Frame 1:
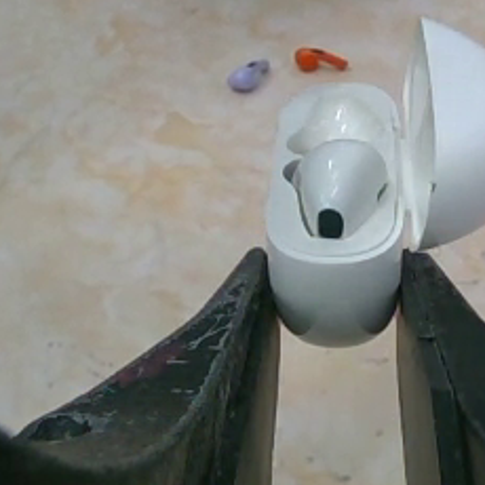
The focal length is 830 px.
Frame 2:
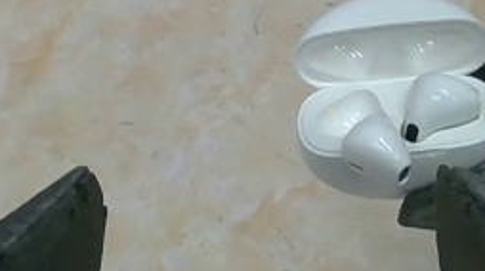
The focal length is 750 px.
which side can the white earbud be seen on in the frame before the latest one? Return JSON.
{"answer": "right"}

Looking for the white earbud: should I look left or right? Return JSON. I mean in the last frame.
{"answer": "right"}

